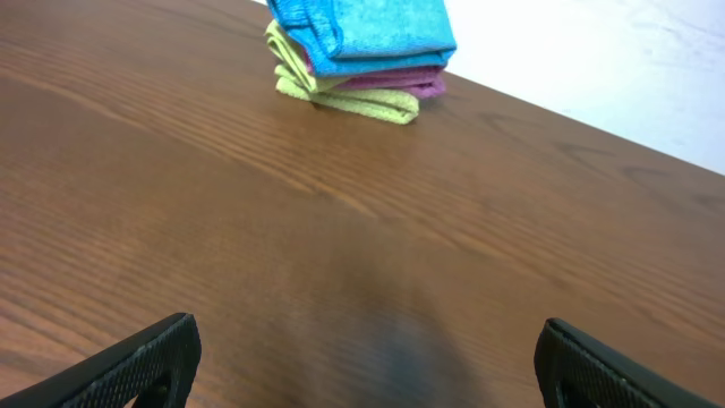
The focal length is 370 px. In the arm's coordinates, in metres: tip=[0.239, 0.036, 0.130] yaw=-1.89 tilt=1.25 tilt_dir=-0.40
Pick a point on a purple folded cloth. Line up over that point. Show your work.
Purple folded cloth: pixel (391, 79)
Spot straight below the gripper: below the picture
Error right in the picture ~ 0.051 m
Error up in the picture ~ 0.335 m
Picture right, in the arm's axes = (cos(yaw), sin(yaw)) = (cos(-1.89), sin(-1.89)) = (-0.314, -0.949)
Picture up, in the arm's axes = (-sin(yaw), cos(yaw)) = (0.949, -0.314)
Move = error right * picture right + error up * picture up = 0.051 * (-0.314, -0.949) + 0.335 * (0.949, -0.314) = (0.302, -0.154) m
Target = tip + move = (0.239, 0.036) + (0.302, -0.154) = (0.541, -0.118) m
Distance to move = sqrt(0.302**2 + (-0.154)**2) = 0.339 m
Lined up to begin with (within 0.02 m)? 0.339 >= 0.02, so no
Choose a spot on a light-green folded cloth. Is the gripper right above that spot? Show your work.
Light-green folded cloth: pixel (352, 103)
Spot straight below the gripper: below the picture
Error right in the picture ~ 0.016 m
Error up in the picture ~ 0.331 m
Picture right, in the arm's axes = (cos(yaw), sin(yaw)) = (cos(-1.89), sin(-1.89)) = (-0.314, -0.949)
Picture up, in the arm's axes = (-sin(yaw), cos(yaw)) = (0.949, -0.314)
Move = error right * picture right + error up * picture up = 0.016 * (-0.314, -0.949) + 0.331 * (0.949, -0.314) = (0.309, -0.119) m
Target = tip + move = (0.239, 0.036) + (0.309, -0.119) = (0.548, -0.083) m
Distance to move = sqrt(0.309**2 + (-0.119)**2) = 0.331 m
Lined up (within 0.02 m)? 0.331 >= 0.02, so no
